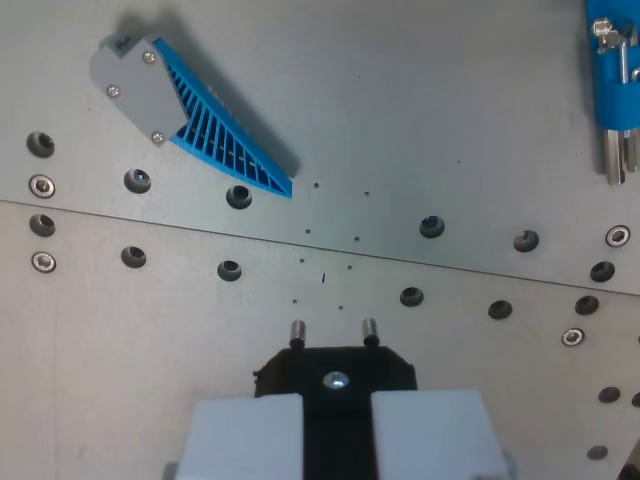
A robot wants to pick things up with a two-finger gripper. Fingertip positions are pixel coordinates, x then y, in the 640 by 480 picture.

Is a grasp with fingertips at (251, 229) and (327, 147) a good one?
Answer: No

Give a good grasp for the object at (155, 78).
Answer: [[163, 152], [234, 91]]

